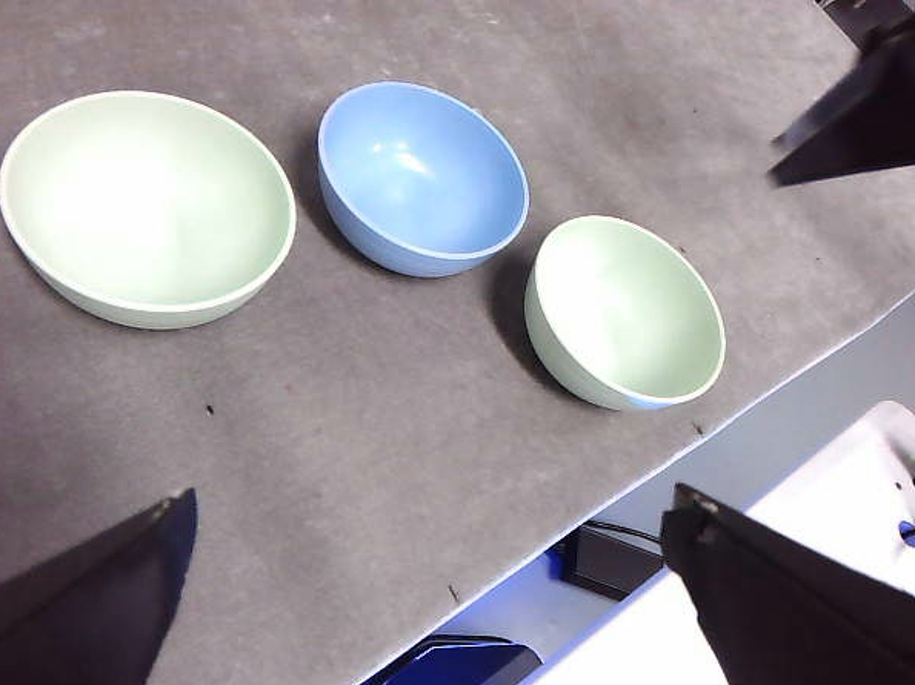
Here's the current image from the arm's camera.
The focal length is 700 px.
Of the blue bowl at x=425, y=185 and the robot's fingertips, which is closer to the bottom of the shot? the robot's fingertips
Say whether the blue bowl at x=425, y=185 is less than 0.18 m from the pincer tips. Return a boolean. false
